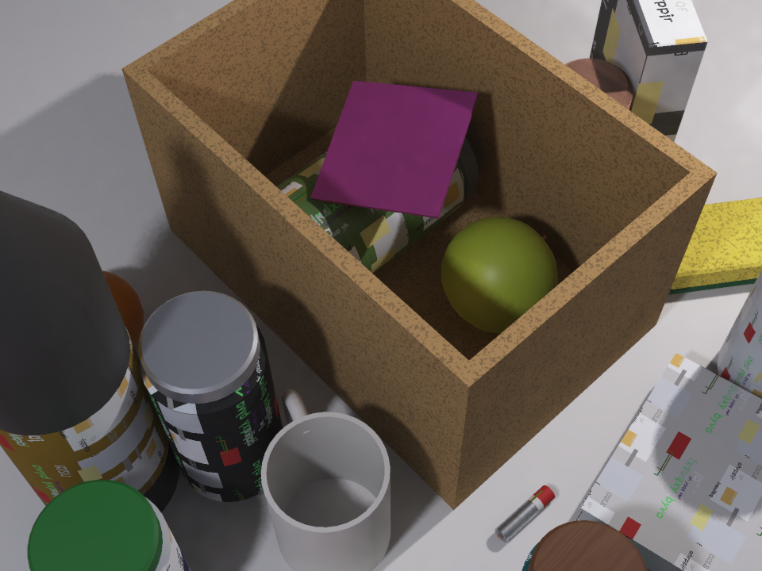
Input: Distance from camera to the battery at column 525, row 513: does it exceed 10 inches?
a. No
b. Yes
Output: b
Input: Can you tell how far the tile at column 395, row 148 is from the camera?
a. 27 inches
b. 48 inches
Output: a
Input: please estimate depth for point column 565, row 400
a. 48 inches
b. 28 inches
c. 85 inches
d. 16 inches
Output: b
Input: What's the range from the camera to the jar at column 211, row 391?
a. 2 inches
b. 5 inches
c. 10 inches
d. 22 inches
Output: d
Input: Which sits closer to the camera, point column 167, row 558 or the mug at column 327, row 490, in this frame?
a. the mug at column 327, row 490
b. point column 167, row 558
Output: b
Input: Estimate the true distance between the mug at column 327, row 490 and the battery at column 525, row 513.
a. 3 inches
b. 5 inches
Output: b
Input: How far off is point column 78, row 137 from whoever took this picture?
a. 34 inches
b. 55 inches
Output: a
Input: What's the distance from my viewpoint to point column 308, row 70?
a. 51 inches
b. 31 inches
c. 86 inches
d. 144 inches
Output: b
